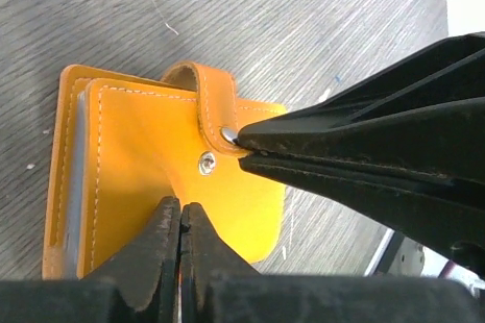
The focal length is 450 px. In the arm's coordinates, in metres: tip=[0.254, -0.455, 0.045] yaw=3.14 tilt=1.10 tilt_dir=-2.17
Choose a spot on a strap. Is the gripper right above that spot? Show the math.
Strap: pixel (190, 76)
Spot straight below the gripper: (178, 209)
Error right in the image ≈ 0.016 m
Error up in the image ≈ 0.046 m
Image right, in the arm's axes = (cos(yaw), sin(yaw)) = (cos(3.14), sin(3.14)) = (-1.000, 0.002)
Image up, in the arm's axes = (-sin(yaw), cos(yaw)) = (-0.002, -1.000)
Move = error right × image right + error up × image up = 0.016 × (-1.000, 0.002) + 0.046 × (-0.002, -1.000) = (-0.016, -0.046) m
New position = tip + move = (0.254, -0.455) + (-0.016, -0.046) = (0.238, -0.501) m
Distance to move = √((-0.016)² + (-0.046)²) = 0.049 m
Lined up (within 0.02 m)? 0.049 ≥ 0.02, so no
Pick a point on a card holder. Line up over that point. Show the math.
Card holder: pixel (144, 149)
Spot straight below the gripper: (178, 209)
Error right in the image ≈ -0.014 m
Error up in the image ≈ 0.020 m
Image right, in the arm's axes = (cos(yaw), sin(yaw)) = (cos(3.14), sin(3.14)) = (-1.000, 0.002)
Image up, in the arm's axes = (-sin(yaw), cos(yaw)) = (-0.002, -1.000)
Move = error right × image right + error up × image up = -0.014 × (-1.000, 0.002) + 0.020 × (-0.002, -1.000) = (0.014, -0.020) m
New position = tip + move = (0.254, -0.455) + (0.014, -0.020) = (0.268, -0.475) m
Distance to move = √(0.014² + (-0.020)²) = 0.024 m
Lined up before moving (within 0.02 m)? 0.024 ≥ 0.02, so no
